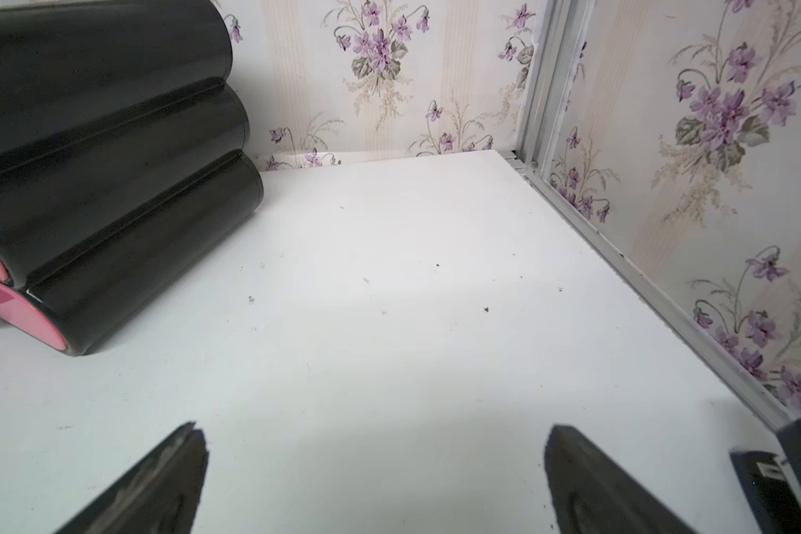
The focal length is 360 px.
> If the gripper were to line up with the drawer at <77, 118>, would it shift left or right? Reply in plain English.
Relative to the end effector, the drawer at <77, 118> falls on the left.
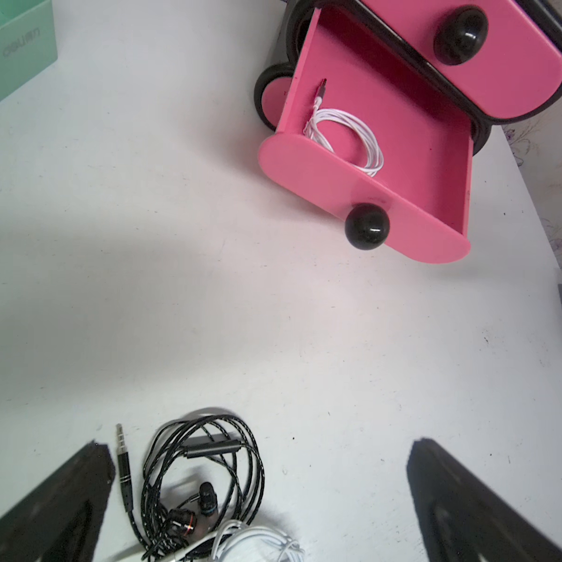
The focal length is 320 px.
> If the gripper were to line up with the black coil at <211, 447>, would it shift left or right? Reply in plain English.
Relative to the end effector, the black coil at <211, 447> falls on the left.
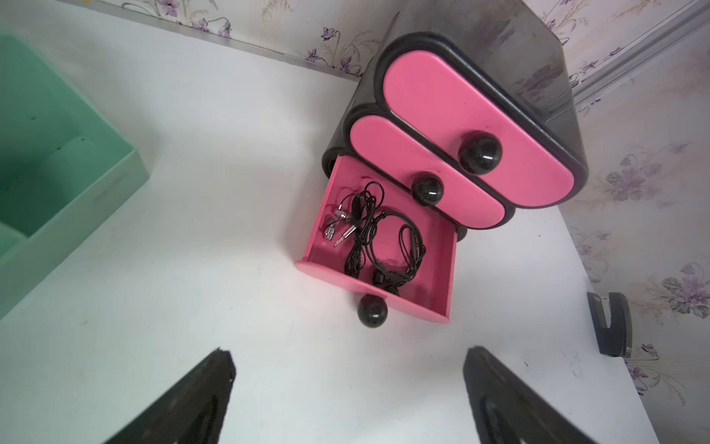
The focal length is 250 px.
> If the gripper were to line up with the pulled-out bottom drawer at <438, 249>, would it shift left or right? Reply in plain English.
Relative to the end effector, the pulled-out bottom drawer at <438, 249> falls on the right.
